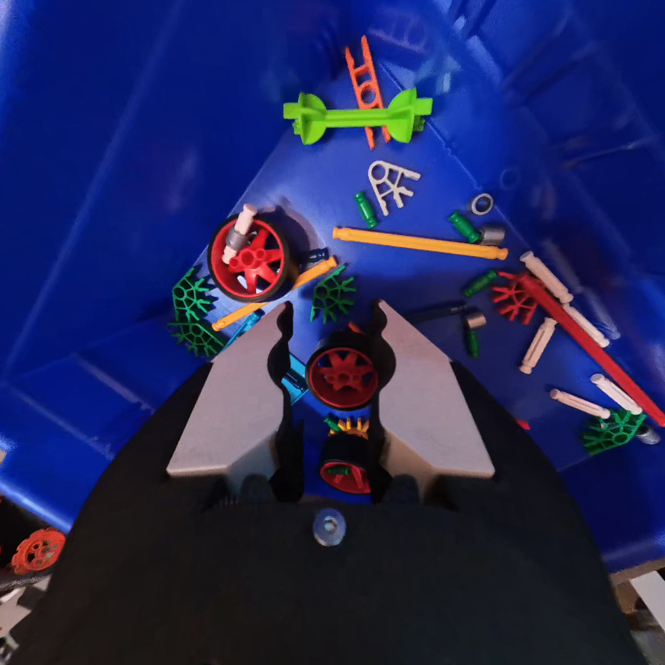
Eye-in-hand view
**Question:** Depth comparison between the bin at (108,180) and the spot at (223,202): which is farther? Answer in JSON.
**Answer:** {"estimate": "spot at (223,202)"}

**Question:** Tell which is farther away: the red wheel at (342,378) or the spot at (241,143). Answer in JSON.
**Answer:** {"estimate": "red wheel at (342,378)"}

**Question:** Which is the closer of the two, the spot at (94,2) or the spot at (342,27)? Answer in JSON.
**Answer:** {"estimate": "spot at (94,2)"}

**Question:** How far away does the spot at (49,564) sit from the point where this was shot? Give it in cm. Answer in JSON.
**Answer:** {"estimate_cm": 27.2}

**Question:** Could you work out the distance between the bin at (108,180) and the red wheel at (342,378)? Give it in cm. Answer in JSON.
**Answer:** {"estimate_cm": 12.5}

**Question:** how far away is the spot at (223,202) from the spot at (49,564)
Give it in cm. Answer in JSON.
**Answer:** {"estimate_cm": 38.9}

